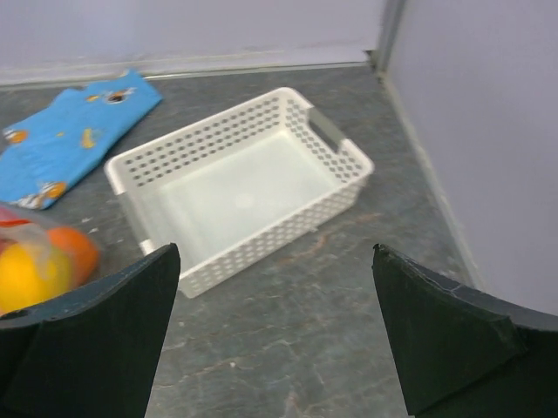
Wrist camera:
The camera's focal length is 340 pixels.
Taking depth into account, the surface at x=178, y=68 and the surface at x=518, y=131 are 60 cm apart.
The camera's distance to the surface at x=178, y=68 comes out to 69 cm.
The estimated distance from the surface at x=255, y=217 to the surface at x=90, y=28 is 50 cm.
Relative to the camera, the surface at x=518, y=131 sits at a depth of 38 cm.
